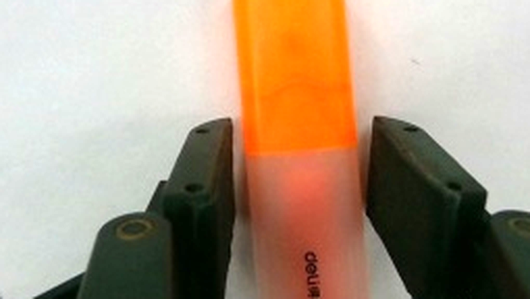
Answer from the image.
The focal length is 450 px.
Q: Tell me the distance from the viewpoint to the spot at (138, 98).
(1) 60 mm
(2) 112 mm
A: (2) 112 mm
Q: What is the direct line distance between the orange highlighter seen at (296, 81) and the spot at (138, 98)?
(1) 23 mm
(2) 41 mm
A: (2) 41 mm
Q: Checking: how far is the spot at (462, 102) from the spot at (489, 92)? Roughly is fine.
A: 7 mm
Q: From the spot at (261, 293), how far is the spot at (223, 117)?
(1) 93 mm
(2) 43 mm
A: (2) 43 mm
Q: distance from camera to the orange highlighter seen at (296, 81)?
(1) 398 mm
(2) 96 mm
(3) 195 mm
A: (2) 96 mm
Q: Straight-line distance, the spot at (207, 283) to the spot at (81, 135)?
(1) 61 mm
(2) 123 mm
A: (1) 61 mm
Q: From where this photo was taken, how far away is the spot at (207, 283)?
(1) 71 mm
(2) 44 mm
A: (1) 71 mm
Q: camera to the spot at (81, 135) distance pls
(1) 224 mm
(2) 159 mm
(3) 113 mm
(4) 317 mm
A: (3) 113 mm
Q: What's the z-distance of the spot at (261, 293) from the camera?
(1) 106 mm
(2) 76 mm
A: (1) 106 mm
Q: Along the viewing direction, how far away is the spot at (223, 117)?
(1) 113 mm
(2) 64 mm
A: (1) 113 mm
